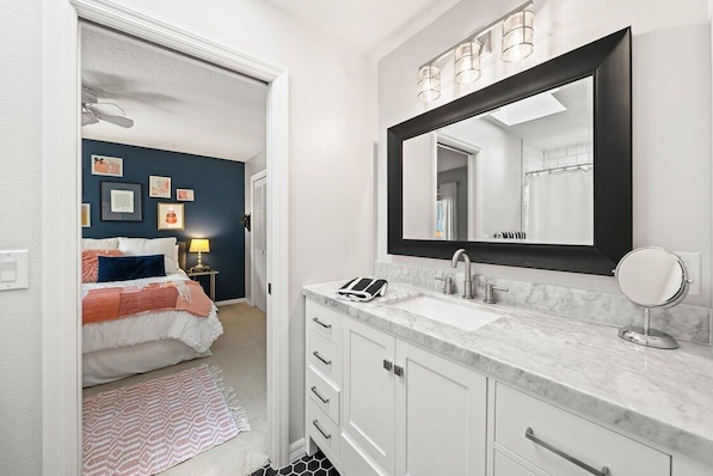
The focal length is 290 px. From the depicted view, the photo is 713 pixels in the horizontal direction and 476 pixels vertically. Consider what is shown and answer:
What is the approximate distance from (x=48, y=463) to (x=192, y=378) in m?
1.54

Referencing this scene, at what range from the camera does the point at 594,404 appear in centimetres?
57

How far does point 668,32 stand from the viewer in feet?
2.88

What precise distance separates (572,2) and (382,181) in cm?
124

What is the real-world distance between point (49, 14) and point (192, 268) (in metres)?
4.16

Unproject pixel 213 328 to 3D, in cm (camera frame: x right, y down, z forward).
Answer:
(-141, 89, 289)

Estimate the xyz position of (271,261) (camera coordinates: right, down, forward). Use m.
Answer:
(-0.46, 0.13, 1.59)

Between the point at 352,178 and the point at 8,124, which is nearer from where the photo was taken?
the point at 8,124

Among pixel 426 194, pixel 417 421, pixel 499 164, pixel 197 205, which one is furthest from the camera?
pixel 197 205

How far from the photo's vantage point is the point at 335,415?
4.52 ft

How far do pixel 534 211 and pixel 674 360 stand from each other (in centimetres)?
67

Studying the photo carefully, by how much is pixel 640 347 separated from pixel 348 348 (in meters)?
1.02

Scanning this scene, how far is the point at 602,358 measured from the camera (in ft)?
2.41

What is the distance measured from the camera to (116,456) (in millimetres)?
1645

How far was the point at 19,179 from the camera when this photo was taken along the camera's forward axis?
1006 millimetres

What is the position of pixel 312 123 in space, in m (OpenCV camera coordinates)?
(-0.25, -0.67, 1.70)

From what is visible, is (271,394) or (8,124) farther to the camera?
(271,394)

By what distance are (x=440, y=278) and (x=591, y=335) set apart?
0.72 m

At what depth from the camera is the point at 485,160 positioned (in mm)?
1419

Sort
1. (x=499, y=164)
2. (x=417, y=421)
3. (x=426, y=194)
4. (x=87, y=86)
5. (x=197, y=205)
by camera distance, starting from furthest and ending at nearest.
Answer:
(x=197, y=205)
(x=87, y=86)
(x=426, y=194)
(x=499, y=164)
(x=417, y=421)

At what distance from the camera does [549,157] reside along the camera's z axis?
116cm

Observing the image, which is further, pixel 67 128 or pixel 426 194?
pixel 426 194

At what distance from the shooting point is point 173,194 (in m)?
4.63
